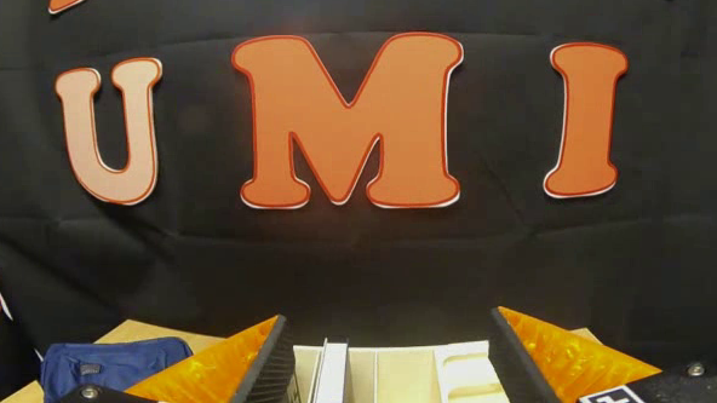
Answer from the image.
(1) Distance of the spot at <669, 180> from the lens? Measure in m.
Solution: 0.629
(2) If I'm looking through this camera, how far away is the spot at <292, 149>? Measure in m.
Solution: 0.605
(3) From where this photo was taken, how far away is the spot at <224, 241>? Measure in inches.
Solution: 26.4
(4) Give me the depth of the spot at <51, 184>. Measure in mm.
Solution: 570
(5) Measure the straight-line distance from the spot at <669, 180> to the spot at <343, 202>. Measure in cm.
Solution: 68.5
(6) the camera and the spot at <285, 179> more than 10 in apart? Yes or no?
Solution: yes
